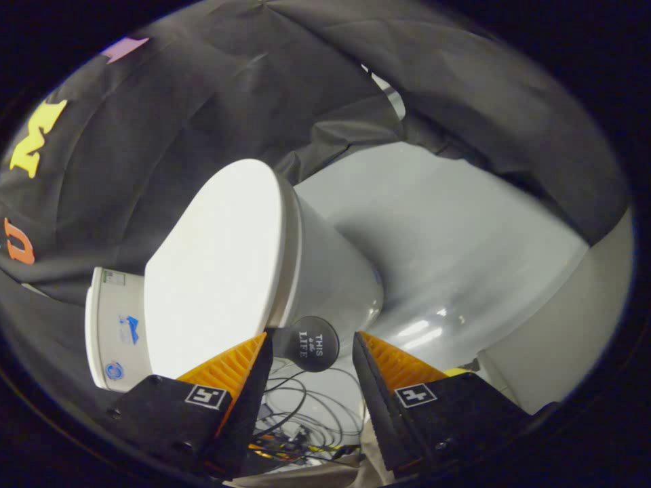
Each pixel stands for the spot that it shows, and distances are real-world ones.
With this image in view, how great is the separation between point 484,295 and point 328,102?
86.1 cm

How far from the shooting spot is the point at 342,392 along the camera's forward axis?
44.3 centimetres

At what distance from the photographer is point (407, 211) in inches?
23.21

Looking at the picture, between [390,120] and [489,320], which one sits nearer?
[489,320]

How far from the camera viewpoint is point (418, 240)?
53.7 centimetres

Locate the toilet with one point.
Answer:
(312,272)

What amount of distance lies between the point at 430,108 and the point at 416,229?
387mm

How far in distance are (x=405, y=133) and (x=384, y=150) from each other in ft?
0.382

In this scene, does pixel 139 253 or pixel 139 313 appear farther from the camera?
pixel 139 253

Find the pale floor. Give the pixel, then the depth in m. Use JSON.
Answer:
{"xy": [454, 257], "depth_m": 0.463}

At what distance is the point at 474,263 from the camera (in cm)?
42.6

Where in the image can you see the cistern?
(112, 332)

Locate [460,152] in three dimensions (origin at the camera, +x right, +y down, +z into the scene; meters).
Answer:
(0.396, -0.306, 0.491)

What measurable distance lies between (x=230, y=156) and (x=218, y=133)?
0.465 feet

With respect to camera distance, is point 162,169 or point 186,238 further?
point 162,169

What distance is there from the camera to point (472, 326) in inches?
14.45

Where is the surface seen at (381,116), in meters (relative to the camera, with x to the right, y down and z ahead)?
(0.207, -0.528, 0.643)

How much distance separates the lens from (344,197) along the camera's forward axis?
2.452ft

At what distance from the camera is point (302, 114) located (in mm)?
728

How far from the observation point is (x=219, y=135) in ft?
2.283
